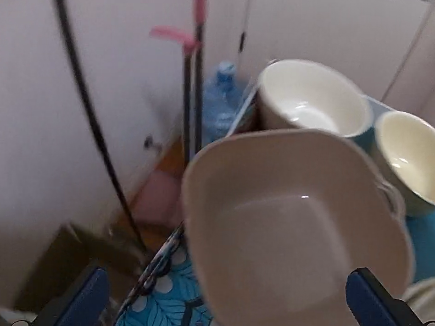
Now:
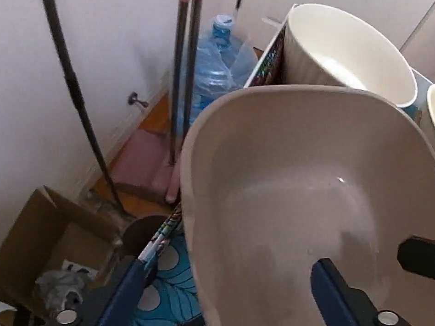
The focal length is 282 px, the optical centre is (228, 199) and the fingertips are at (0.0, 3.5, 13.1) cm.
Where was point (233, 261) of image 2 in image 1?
[224, 261]
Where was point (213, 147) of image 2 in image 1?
[204, 180]
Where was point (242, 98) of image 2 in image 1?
[224, 144]
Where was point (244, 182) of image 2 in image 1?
[231, 202]
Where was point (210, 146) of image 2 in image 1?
[202, 179]
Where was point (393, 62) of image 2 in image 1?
[351, 101]
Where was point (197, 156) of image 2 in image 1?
[192, 186]
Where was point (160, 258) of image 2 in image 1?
[173, 255]
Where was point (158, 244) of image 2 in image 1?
[171, 243]
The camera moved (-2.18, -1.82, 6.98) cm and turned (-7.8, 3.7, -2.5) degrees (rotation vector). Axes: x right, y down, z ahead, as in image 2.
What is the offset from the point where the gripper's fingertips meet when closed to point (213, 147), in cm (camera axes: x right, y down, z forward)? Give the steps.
In image 1: (204, 180)
Lens distortion: small
With the camera's turn undone = (204, 180) rotated by (7.8, -3.7, 2.5) degrees = (187, 139)
Disparity in x = 187 - 213 = -26 px
Pixels from centre = 187 - 228 = -41 px
Depth = (focal length * move right - pixels from centre * move ahead) / disparity = (282 * (-2.18) - (-41) * 6.98) / (-26) = (-614.76 - (-286.18)) / (-26) = -328.58 / (-26) = 12.6 cm
Right of the camera = (x - centre x) * depth / focal length = (213 - 228) * 12.6 / 282 = -0.7 cm
Down from the camera = (y - centre y) * depth / focal length = (147 - 199) * 12.6 / 282 = -2.3 cm
From the fingertips = (right, down, depth) - fingertips = (-0.7, -2.3, 12.6) - (0.0, 3.5, 13.1) = (-0.7, -5.8, -0.5) cm
Is that point where the fingertips would close? no
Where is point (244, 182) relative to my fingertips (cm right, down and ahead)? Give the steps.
In image 1: (231, 202)
Lens distortion: small
With the camera's turn undone = (231, 202) rotated by (7.8, -3.7, 2.5) degrees = (213, 163)
Disparity in x = 213 - 244 = -31 px
Pixels from centre = 213 - 228 = -15 px
Depth = (focal length * move right - pixels from centre * move ahead) / disparity = (282 * (-2.18) - (-15) * 6.98) / (-31) = (-614.76 - (-104.7)) / (-31) = -510.06 / (-31) = 16.5 cm
Right of the camera = (x - centre x) * depth / focal length = (244 - 228) * 16.5 / 282 = 0.9 cm
Down from the camera = (y - centre y) * depth / focal length = (182 - 199) * 16.5 / 282 = -1.0 cm
From the fingertips = (right, down, depth) - fingertips = (0.9, -1.0, 16.5) - (0.0, 3.5, 13.1) = (0.9, -4.5, 3.4) cm
Is that point where the fingertips would close? no
